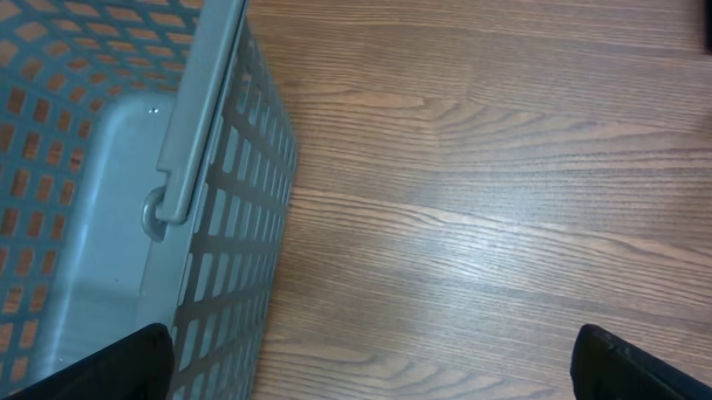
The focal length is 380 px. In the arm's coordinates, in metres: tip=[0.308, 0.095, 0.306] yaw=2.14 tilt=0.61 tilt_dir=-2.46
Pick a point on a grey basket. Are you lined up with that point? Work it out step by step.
Grey basket: at (142, 165)
Going straight down, the gripper lands at: (386, 288)
Offset right in the picture ≈ -0.286 m
Offset up in the picture ≈ 0.136 m
Picture right, in the arm's axes = (cos(yaw), sin(yaw)) = (cos(2.14), sin(2.14)) = (-0.539, 0.842)
Picture up, in the arm's axes = (-sin(yaw), cos(yaw)) = (-0.842, -0.539)
Move = offset right * picture right + offset up * picture up = -0.286 * (-0.539, 0.842) + 0.136 * (-0.842, -0.539) = (0.040, -0.314) m
Goal = tip + move = (0.308, 0.095) + (0.040, -0.314) = (0.348, -0.219) m
Distance to move = sqrt(0.040^2 + (-0.314)^2) = 0.317 m
Lined up (within 0.02 m)? 0.317 >= 0.02, so no
